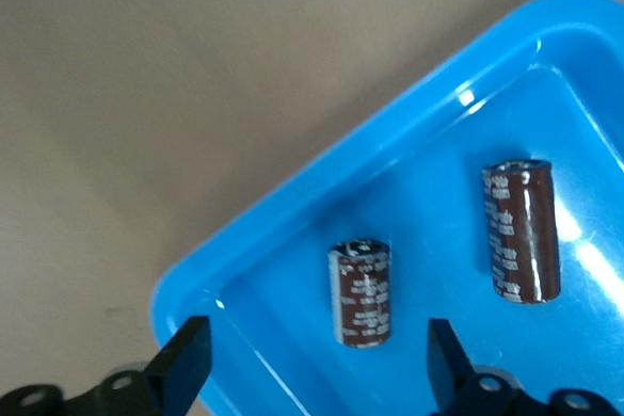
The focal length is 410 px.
best vertical move in the frame to get away from the blue tray seen at <570, 84>: down
The way the blue tray seen at <570, 84> must go, vertically in the frame, to land at the dark brown capacitor seen at <517, 186> is down.
To avoid the dark brown capacitor seen at <517, 186>, the gripper should sidestep left.
The direction the blue tray seen at <570, 84> must move sideways to be horizontally centred in the image is left.
